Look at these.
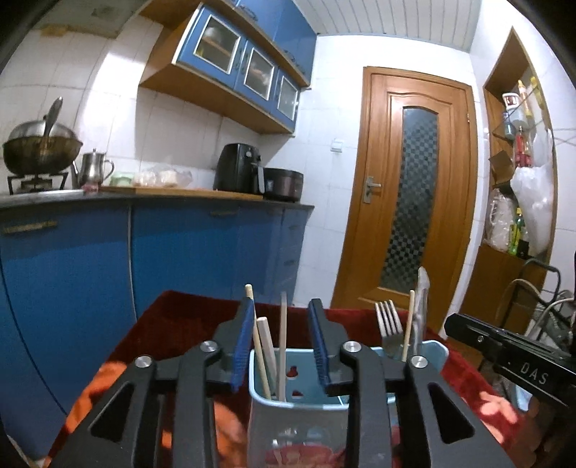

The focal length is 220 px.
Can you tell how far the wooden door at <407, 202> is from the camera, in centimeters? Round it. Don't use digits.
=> one hundred twenty-seven centimetres
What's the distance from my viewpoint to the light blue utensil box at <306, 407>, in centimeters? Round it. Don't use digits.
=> ten centimetres
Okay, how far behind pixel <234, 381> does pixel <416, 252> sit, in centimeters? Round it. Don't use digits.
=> one hundred twenty-two centimetres
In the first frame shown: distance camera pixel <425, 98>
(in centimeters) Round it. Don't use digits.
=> one hundred six centimetres
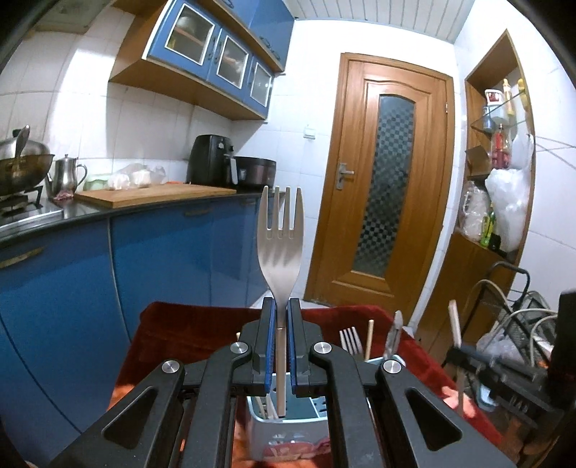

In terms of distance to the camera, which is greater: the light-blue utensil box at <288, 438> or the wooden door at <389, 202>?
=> the wooden door
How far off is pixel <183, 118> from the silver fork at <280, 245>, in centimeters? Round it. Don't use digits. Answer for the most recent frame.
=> one hundred thirty-seven centimetres
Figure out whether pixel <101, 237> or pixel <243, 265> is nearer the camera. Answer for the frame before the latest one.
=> pixel <101, 237>
